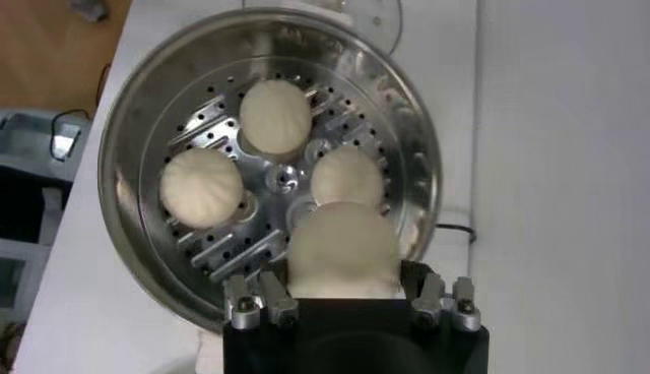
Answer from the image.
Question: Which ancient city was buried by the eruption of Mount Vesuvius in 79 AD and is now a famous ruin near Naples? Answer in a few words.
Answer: The Roman city of Pompeii

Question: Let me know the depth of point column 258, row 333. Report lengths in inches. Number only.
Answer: 5.4

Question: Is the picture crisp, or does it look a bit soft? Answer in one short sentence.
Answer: The picture looks a bit soft, without much fine detail.

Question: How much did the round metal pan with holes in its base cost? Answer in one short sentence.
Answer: I can't tell its price from the photo.

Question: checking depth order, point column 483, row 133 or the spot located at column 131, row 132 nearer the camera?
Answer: spot located at column 131, row 132

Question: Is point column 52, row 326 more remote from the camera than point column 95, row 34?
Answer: nope

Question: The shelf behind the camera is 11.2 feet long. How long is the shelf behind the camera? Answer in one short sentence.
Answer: The shelf is 11.2 feet long.

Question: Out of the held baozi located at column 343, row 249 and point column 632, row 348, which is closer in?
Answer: held baozi located at column 343, row 249

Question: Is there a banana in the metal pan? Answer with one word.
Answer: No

